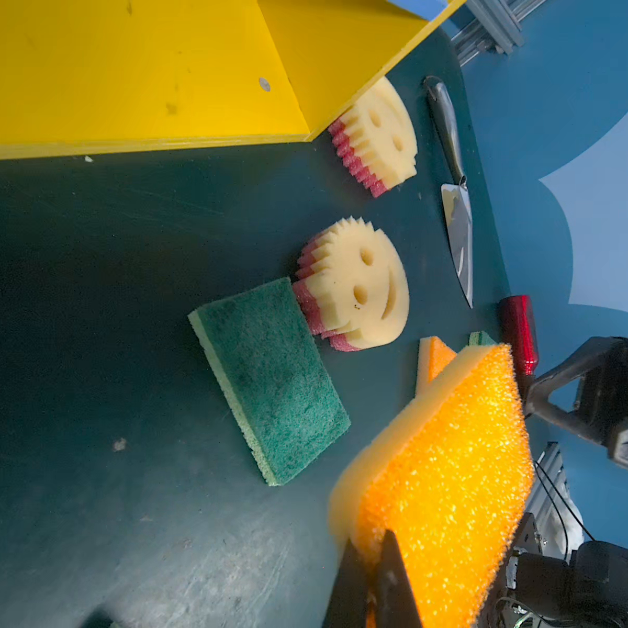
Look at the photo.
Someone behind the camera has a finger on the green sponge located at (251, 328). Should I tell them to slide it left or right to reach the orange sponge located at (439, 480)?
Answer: Right
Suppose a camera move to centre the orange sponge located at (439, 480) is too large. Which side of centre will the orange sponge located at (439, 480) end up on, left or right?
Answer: Left
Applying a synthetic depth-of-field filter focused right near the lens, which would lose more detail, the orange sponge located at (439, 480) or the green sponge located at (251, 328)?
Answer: The green sponge
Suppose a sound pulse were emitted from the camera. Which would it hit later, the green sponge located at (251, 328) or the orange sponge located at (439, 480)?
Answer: The green sponge
